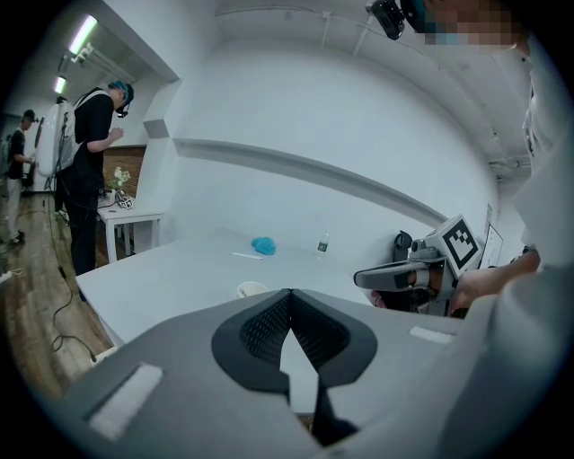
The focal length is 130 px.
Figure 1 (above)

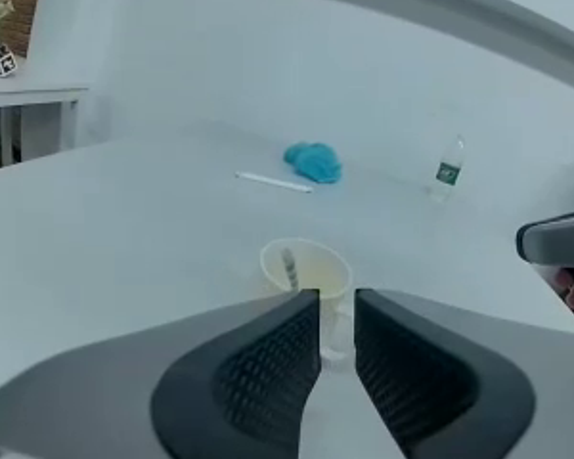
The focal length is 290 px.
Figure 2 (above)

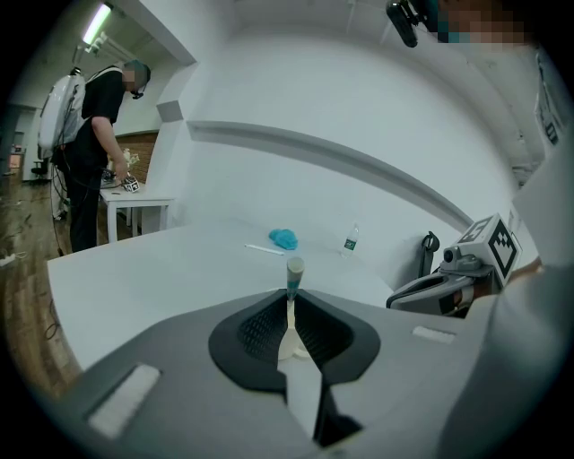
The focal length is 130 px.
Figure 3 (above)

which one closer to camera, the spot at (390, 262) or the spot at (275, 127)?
That would be the spot at (275, 127).

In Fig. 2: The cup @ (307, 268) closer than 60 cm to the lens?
yes

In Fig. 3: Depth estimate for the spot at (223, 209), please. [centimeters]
114.3 cm.

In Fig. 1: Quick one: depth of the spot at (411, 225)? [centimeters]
I'd estimate 115.2 cm.

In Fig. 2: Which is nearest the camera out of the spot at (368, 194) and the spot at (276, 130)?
That's the spot at (368, 194).

